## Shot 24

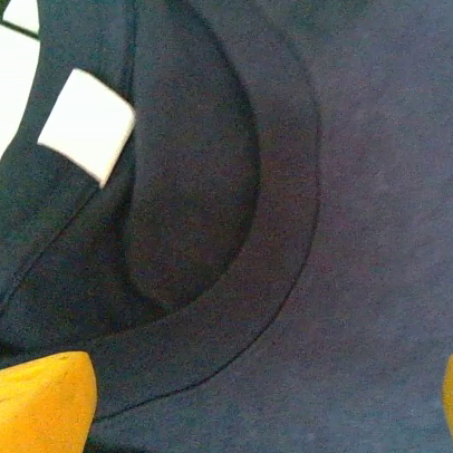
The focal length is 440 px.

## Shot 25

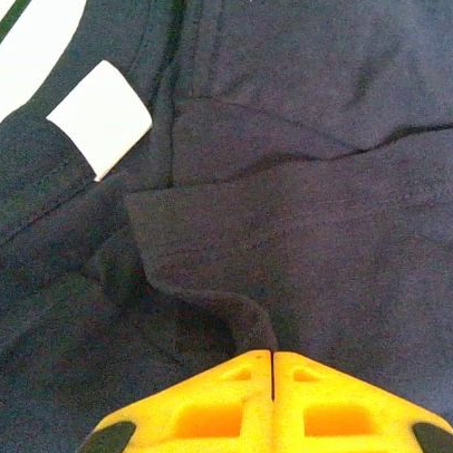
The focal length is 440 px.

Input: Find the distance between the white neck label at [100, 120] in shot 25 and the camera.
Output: 13.8 centimeters
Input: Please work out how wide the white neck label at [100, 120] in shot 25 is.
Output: 2.5 centimeters
